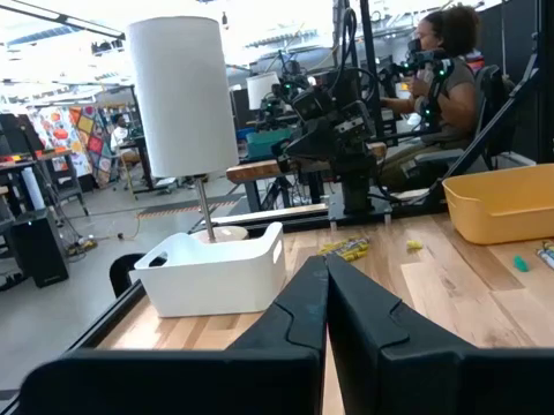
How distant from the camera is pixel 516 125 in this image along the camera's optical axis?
694 millimetres

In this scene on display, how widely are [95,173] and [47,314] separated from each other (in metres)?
3.046

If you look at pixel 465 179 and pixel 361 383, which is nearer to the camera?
pixel 361 383

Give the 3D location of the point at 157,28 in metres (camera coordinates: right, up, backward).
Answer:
(-0.178, 0.268, -0.566)

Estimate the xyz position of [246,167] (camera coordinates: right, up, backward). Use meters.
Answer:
(-0.149, 0.196, -1.862)

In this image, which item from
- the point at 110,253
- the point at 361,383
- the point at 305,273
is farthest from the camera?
the point at 110,253

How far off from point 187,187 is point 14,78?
101.50 inches

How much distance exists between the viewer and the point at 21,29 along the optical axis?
15.516ft

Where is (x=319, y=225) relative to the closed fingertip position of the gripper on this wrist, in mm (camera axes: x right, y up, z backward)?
(73, -17, -664)

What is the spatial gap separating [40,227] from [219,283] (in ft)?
10.965

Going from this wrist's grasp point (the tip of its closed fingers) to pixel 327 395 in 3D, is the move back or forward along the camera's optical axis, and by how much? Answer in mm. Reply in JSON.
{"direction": "forward", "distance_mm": 227}

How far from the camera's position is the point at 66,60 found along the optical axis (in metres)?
4.990

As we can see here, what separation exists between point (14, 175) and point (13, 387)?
257.9 cm

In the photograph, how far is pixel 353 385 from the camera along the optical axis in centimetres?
7.5

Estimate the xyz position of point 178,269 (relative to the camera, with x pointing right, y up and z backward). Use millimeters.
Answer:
(-129, -81, -496)

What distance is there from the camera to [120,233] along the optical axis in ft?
14.220

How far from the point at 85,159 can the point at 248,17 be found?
2.930 meters

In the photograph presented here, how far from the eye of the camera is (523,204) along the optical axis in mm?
633

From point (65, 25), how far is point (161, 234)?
3041mm

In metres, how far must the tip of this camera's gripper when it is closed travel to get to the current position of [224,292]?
0.408

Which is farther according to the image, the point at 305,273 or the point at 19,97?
the point at 19,97

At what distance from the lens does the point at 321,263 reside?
9.9 centimetres

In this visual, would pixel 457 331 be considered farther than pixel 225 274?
No

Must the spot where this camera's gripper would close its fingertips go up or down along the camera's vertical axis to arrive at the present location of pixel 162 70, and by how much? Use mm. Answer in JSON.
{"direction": "up", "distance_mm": 232}

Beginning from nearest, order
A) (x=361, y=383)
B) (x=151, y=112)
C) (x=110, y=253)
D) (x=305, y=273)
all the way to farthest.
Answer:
(x=361, y=383)
(x=305, y=273)
(x=151, y=112)
(x=110, y=253)

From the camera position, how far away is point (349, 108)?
1.868 feet

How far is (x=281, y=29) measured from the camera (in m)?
4.578
